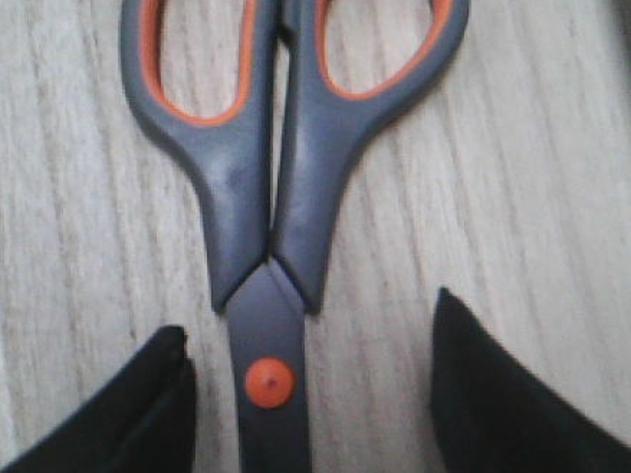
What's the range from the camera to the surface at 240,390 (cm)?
15.1
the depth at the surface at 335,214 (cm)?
15.9
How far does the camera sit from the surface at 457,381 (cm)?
12.6
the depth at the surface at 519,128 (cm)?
17.5
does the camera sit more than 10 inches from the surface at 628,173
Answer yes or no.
no
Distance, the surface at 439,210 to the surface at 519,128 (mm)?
30
